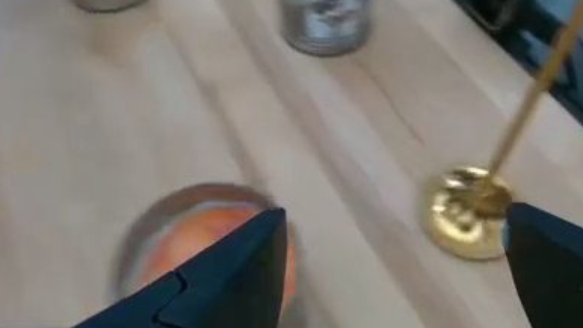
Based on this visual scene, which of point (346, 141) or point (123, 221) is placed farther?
point (346, 141)

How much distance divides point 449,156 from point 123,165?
0.219 meters

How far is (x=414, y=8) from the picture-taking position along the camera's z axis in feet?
1.340

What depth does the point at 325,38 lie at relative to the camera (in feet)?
1.203

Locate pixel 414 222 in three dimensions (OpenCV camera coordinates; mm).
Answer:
(78, 37, 303)

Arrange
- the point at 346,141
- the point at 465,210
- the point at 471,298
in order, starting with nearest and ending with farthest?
the point at 471,298
the point at 465,210
the point at 346,141

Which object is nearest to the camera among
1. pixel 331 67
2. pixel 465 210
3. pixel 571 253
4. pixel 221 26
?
pixel 571 253

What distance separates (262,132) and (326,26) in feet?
0.303

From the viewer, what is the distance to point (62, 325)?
284 millimetres

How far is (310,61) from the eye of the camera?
38.0cm

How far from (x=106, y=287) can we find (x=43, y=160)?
0.349 ft

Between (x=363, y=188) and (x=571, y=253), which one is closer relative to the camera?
(x=571, y=253)

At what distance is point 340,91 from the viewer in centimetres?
36.2

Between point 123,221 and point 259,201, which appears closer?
point 259,201

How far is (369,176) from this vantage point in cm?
32.2

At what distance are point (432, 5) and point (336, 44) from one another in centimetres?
10.6

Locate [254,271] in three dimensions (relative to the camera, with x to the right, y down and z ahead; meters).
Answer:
(-0.006, 0.018, 0.083)

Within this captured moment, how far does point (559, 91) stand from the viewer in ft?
1.154

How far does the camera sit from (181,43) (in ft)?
1.305

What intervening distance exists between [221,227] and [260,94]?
164mm

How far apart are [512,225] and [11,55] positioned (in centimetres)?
41.0

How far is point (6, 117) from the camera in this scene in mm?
366

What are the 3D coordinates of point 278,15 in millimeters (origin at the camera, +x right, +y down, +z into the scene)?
(-10, -125, 409)
